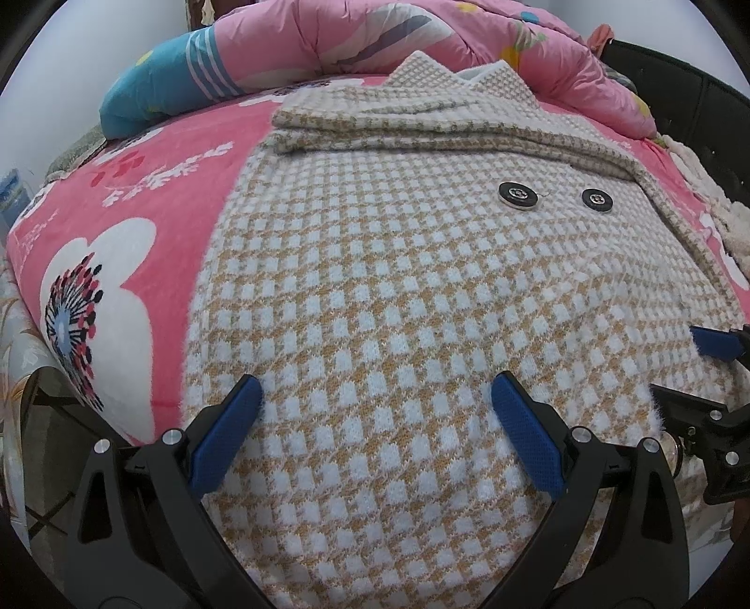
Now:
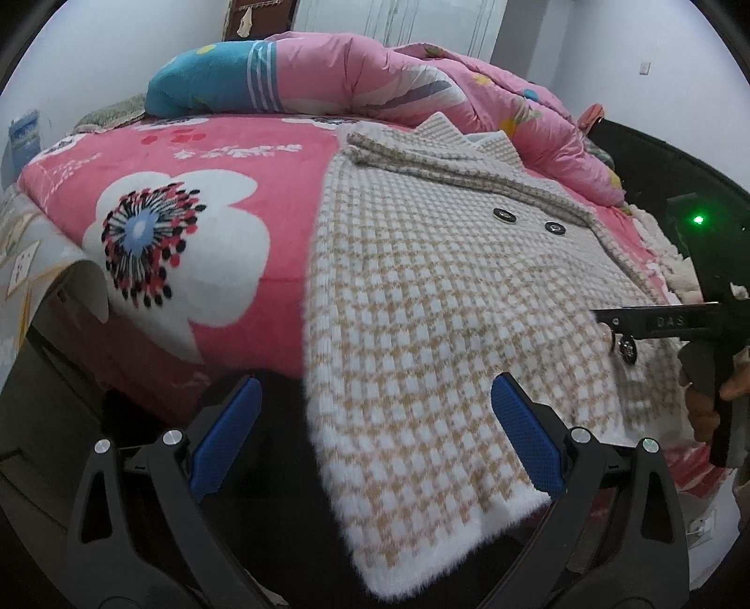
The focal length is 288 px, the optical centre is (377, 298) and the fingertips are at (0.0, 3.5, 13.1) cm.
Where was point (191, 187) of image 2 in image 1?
[96, 260]
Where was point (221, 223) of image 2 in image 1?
[113, 318]
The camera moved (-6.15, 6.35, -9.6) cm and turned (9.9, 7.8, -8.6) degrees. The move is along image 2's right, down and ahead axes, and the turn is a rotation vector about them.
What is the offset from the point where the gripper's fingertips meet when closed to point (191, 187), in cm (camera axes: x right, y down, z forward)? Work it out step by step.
In image 1: (96, 260)
Lens distortion: too large to triangulate
Depth by eye ≈ 21.8 cm
Right of the camera ≈ -17.8 cm
Down from the camera ≈ -10.6 cm
From the fingertips = (right, down, depth) − fingertips = (-17.8, -10.6, 21.8) − (0.0, 3.5, 13.1) = (-17.8, -14.1, 8.7) cm
Would the fingertips close on that exact spot? no
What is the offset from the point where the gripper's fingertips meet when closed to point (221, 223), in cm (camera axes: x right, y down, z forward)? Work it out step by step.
In image 1: (113, 318)
Lens distortion: too large to triangulate
Depth by eye ≈ 19.2 cm
Right of the camera ≈ -11.9 cm
Down from the camera ≈ -5.7 cm
From the fingertips = (right, down, depth) − fingertips = (-11.9, -5.7, 19.2) − (0.0, 3.5, 13.1) = (-11.9, -9.2, 6.1) cm
Would the fingertips close on that exact spot? no
